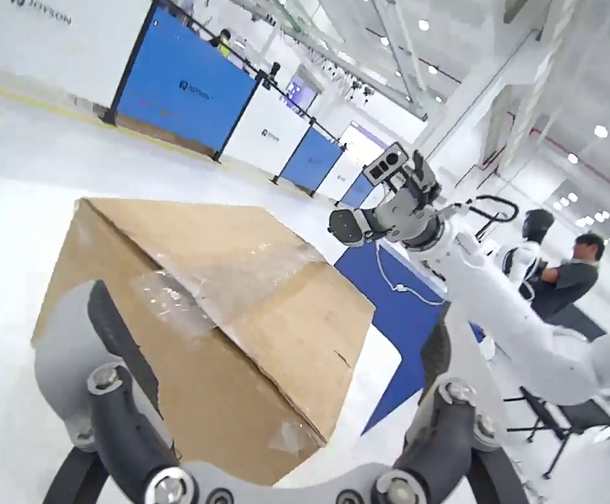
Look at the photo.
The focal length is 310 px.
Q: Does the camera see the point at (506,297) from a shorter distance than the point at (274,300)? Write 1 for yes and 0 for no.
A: 0
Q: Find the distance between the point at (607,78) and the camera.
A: 18.4 ft
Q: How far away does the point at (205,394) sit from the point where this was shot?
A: 0.6 ft
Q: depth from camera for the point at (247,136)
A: 14.0 ft
